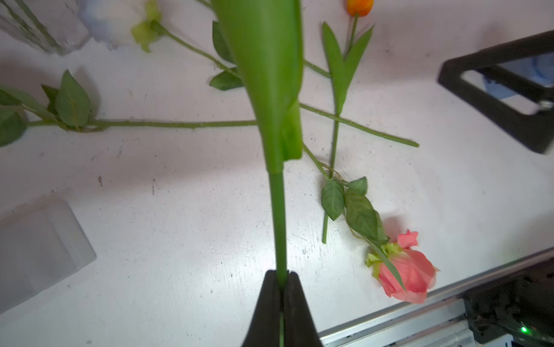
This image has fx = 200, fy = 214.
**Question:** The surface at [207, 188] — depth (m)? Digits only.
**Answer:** 0.248

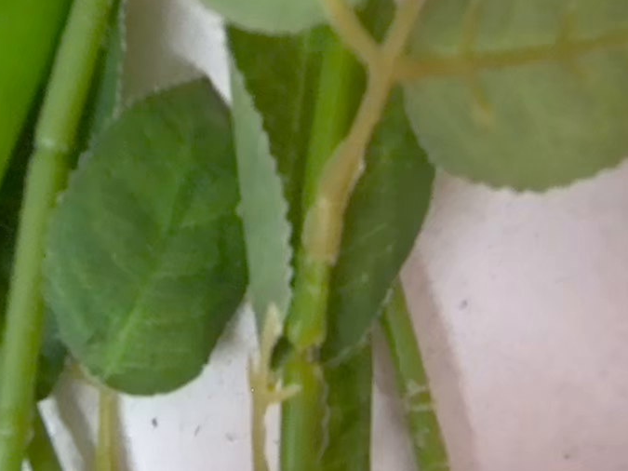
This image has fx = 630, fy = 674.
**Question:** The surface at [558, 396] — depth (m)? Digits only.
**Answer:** 0.111

